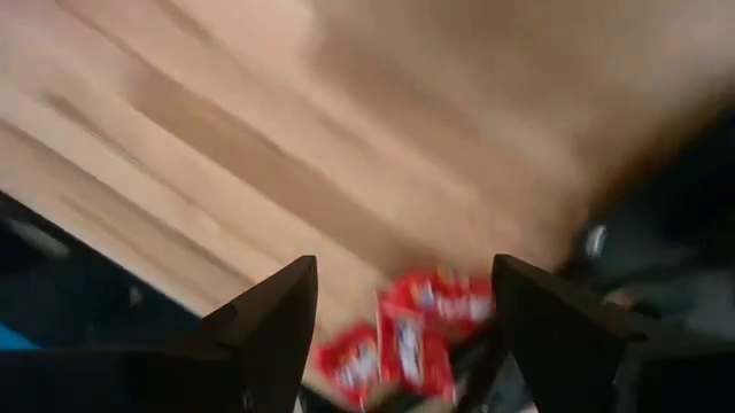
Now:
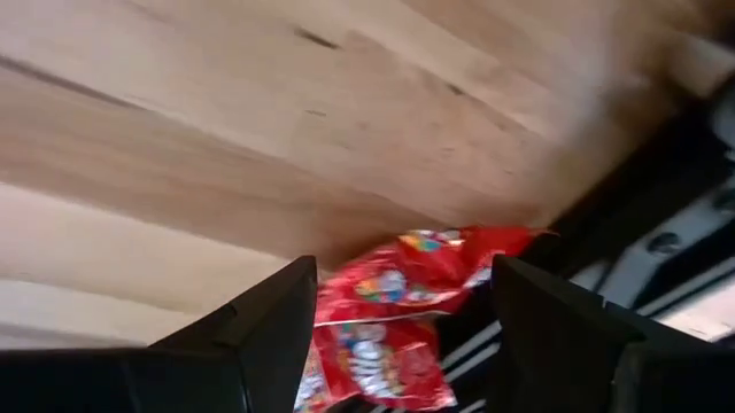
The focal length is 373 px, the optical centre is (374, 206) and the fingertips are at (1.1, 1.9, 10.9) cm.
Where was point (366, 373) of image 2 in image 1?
[407, 357]
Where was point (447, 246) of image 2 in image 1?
[462, 281]
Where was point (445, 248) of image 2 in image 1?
[460, 283]
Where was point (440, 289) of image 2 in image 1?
[455, 309]
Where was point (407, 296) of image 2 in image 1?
[436, 307]
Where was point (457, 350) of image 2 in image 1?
[460, 361]
